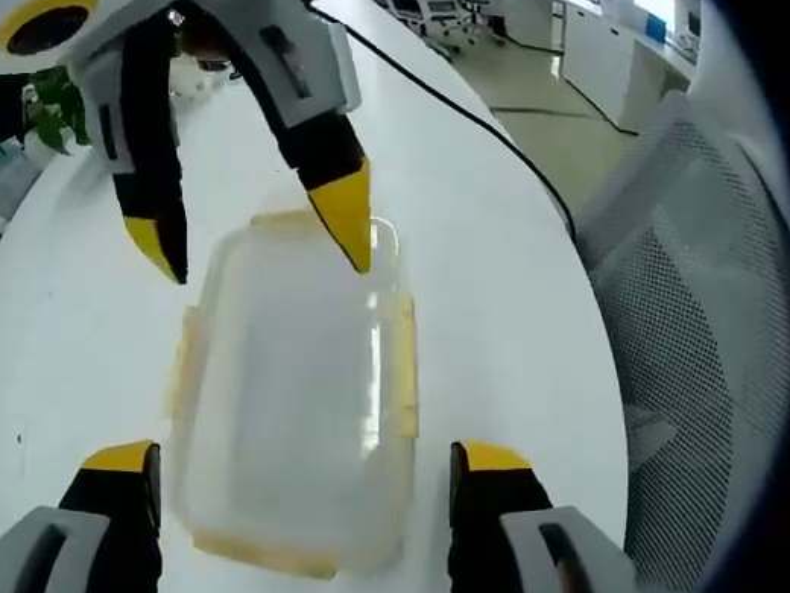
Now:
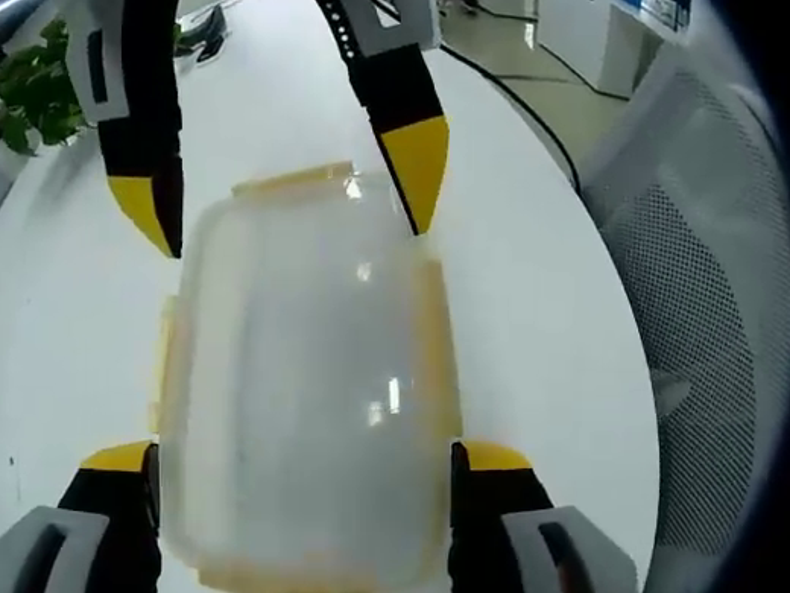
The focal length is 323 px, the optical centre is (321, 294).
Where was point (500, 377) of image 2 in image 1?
[475, 402]
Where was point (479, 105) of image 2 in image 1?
[486, 147]
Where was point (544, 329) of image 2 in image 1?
[521, 361]
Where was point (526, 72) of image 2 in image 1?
[548, 106]
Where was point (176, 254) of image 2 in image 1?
moved
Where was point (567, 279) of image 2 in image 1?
[548, 317]
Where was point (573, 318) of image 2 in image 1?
[550, 353]
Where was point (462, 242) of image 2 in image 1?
[453, 278]
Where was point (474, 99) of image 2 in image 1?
[483, 141]
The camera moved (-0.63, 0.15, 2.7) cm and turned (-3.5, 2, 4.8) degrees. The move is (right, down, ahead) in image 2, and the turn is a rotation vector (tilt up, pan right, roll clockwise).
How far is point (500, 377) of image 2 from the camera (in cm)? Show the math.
In image 1: (475, 402)
Lens distortion: too large to triangulate
Estimated depth ≈ 15.5 cm
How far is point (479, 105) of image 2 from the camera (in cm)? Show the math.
In image 1: (486, 147)
Lens distortion: too large to triangulate
Estimated depth ≈ 25.0 cm
